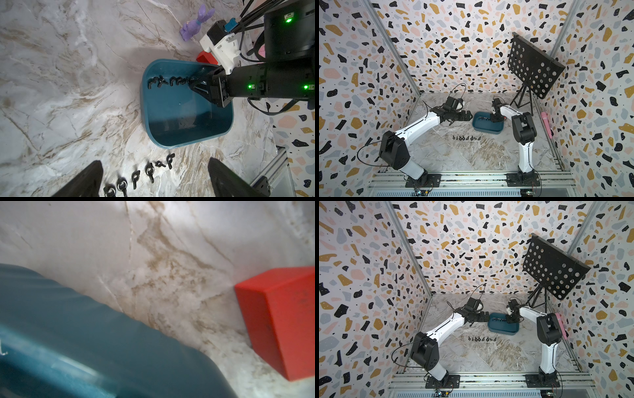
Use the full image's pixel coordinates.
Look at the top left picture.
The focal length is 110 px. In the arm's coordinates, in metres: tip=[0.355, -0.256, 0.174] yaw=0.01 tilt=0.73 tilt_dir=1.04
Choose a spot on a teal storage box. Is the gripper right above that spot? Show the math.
Teal storage box: pixel (170, 110)
Where the gripper would land: (124, 137)
Gap right in the picture ≈ 0.110 m
Gap up in the picture ≈ 0.057 m
Picture right, in the arm's axes = (cos(yaw), sin(yaw)) = (cos(0.01), sin(0.01)) = (1.000, 0.010)
Picture up, in the arm's axes = (-sin(yaw), cos(yaw)) = (-0.010, 1.000)
Move = gap right × picture right + gap up × picture up = 0.110 × (1.000, 0.010) + 0.057 × (-0.010, 1.000) = (0.109, 0.058) m
New position = tip + move = (0.355, -0.256) + (0.109, 0.058) = (0.464, -0.198) m
Distance to move = √(0.109² + 0.058²) = 0.123 m
Lined up (within 0.02 m)? 0.123 ≥ 0.02, so no
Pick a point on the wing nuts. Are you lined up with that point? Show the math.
Wing nuts: pixel (160, 82)
Where the gripper would land: (124, 137)
Gap right in the picture ≈ 0.077 m
Gap up in the picture ≈ 0.120 m
Picture right, in the arm's axes = (cos(yaw), sin(yaw)) = (cos(0.01), sin(0.01)) = (1.000, 0.010)
Picture up, in the arm's axes = (-sin(yaw), cos(yaw)) = (-0.010, 1.000)
Move = gap right × picture right + gap up × picture up = 0.077 × (1.000, 0.010) + 0.120 × (-0.010, 1.000) = (0.076, 0.121) m
New position = tip + move = (0.355, -0.256) + (0.076, 0.121) = (0.431, -0.135) m
Distance to move = √(0.076² + 0.121²) = 0.143 m
Lined up (within 0.02 m)? 0.143 ≥ 0.02, so no
